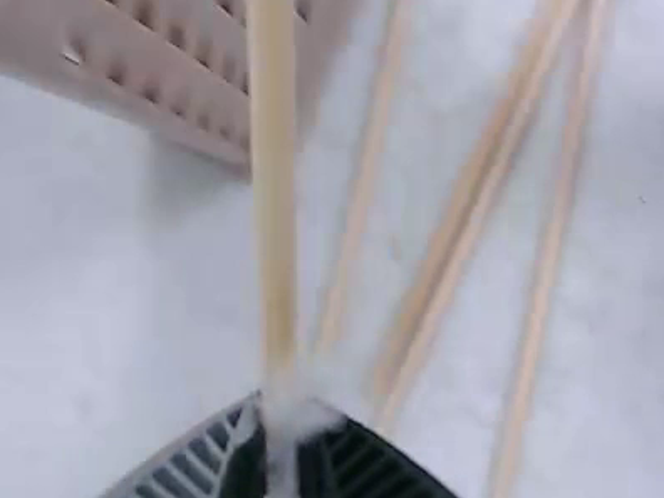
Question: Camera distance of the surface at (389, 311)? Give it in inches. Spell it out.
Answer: eleven inches

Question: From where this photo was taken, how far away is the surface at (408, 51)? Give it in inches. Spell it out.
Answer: ten inches

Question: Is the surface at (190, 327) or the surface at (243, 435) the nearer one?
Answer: the surface at (243, 435)

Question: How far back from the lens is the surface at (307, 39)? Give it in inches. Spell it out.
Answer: ten inches

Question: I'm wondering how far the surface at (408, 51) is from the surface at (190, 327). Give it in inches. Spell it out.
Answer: five inches

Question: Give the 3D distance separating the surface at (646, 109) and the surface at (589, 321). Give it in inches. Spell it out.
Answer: three inches

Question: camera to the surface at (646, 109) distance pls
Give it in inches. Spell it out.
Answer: ten inches

